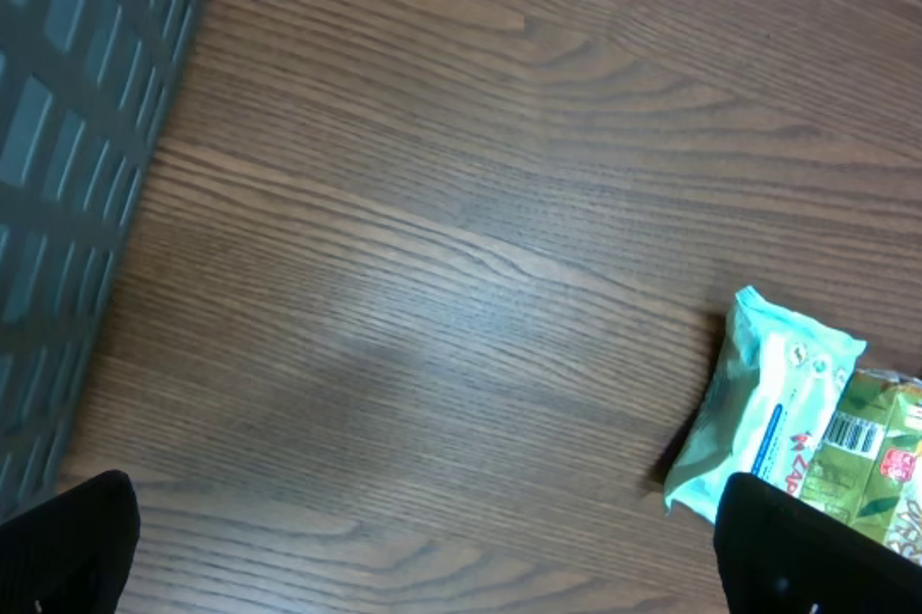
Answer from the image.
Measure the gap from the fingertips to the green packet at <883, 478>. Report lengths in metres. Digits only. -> 0.322
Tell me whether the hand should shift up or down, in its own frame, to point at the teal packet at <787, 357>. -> down
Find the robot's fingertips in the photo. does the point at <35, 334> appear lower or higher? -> higher
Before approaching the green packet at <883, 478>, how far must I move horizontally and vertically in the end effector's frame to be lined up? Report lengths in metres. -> right 0.248; down 0.137
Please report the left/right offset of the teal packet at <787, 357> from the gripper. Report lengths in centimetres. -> right 19.0
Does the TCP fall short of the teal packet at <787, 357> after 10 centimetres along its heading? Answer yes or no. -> yes
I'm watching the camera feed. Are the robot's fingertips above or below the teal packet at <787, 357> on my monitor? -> below
